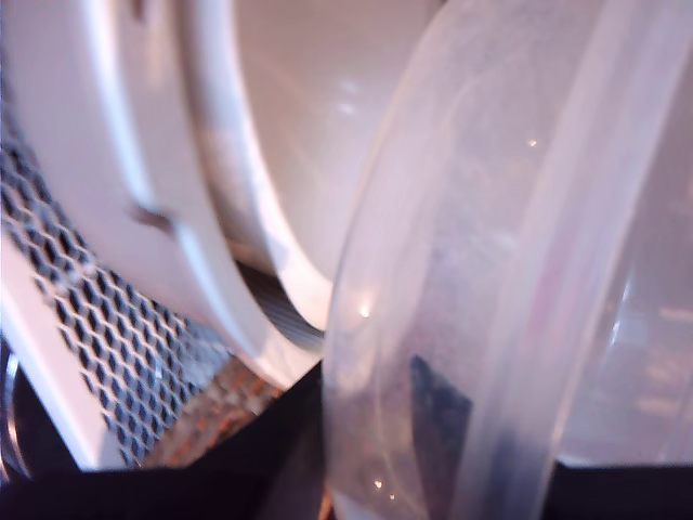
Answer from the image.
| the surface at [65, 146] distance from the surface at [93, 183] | 14 millimetres |
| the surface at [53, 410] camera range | 218 millimetres |
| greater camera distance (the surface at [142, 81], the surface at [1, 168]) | the surface at [1, 168] |
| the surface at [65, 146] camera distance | 137 millimetres |
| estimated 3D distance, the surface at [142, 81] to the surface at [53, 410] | 184 millimetres |
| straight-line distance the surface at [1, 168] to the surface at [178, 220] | 120 millimetres |
